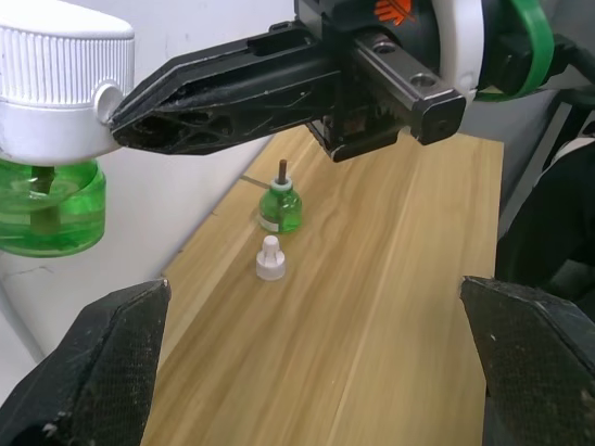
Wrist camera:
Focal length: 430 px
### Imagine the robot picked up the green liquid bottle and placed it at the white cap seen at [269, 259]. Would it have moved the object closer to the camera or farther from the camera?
farther

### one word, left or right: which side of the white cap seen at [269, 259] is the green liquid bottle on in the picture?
left

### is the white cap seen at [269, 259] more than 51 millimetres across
no

